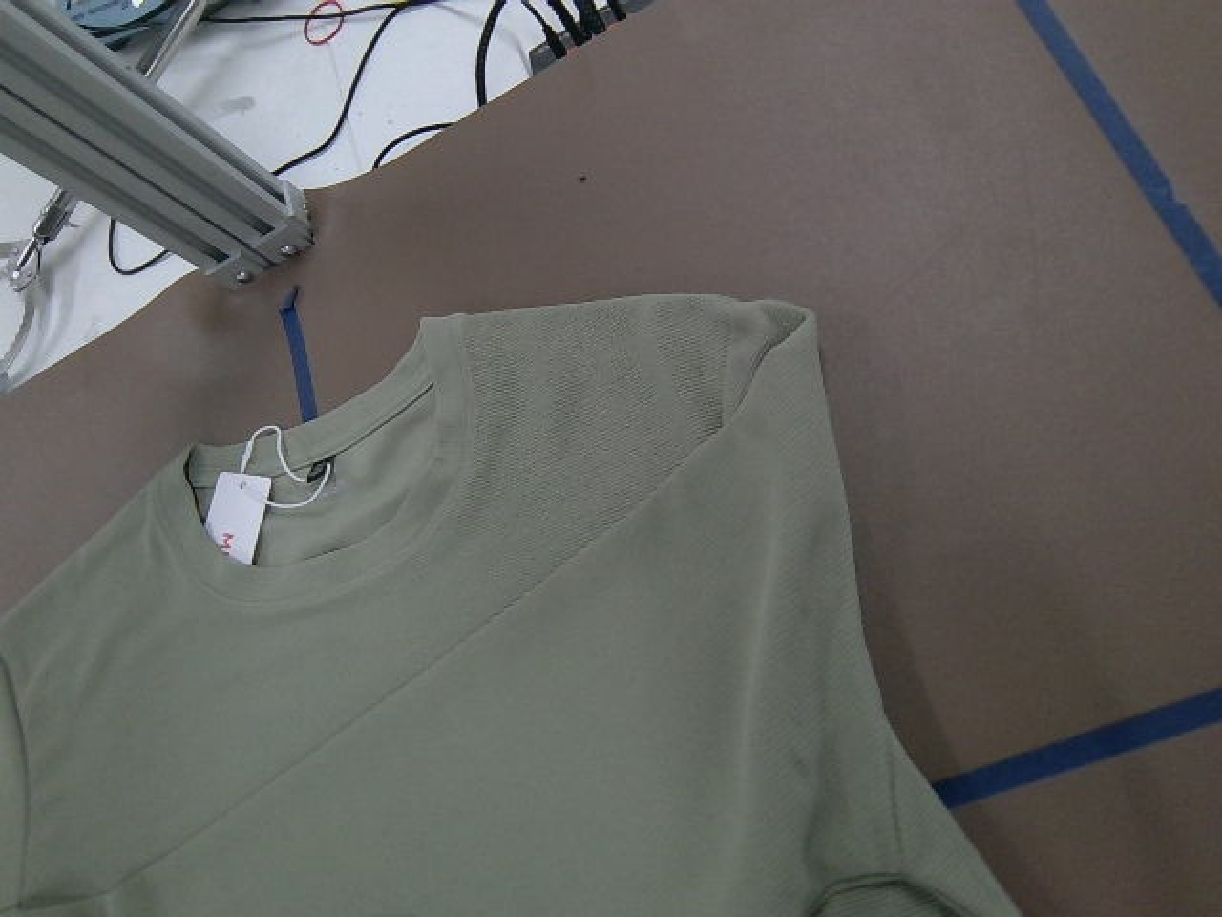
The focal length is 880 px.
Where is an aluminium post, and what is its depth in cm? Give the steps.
Position in the image: (155, 155)
Opposite edges: (92, 205), (171, 98)
Size in the image = √((171 - 92)² + (205 - 98)²) = 133 px
True size ≈ 6.8 cm
Distance from the camera = focal length × true size / size in the image = 880 × 6.8 / 133 = 45.0 cm
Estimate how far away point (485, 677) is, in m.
0.397
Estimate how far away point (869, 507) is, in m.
0.356
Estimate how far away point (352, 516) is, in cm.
44.9
